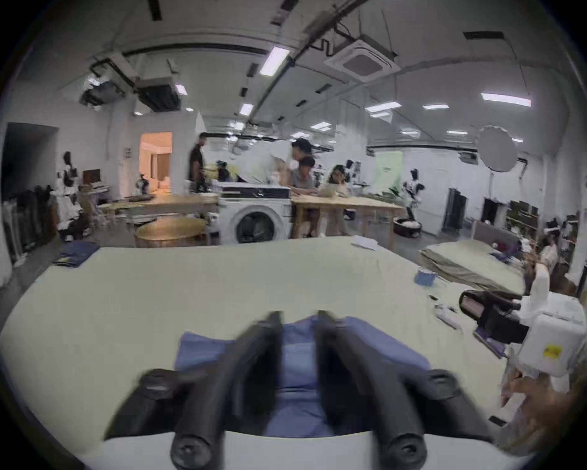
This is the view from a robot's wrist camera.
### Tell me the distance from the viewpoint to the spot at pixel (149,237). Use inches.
47.4 in

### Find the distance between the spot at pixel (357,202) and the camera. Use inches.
80.5 in

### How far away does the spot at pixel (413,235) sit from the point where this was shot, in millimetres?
3502 mm

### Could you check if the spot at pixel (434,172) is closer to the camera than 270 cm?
No

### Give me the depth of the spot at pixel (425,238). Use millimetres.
3690 mm

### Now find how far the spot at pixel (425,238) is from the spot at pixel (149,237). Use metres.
5.135 m

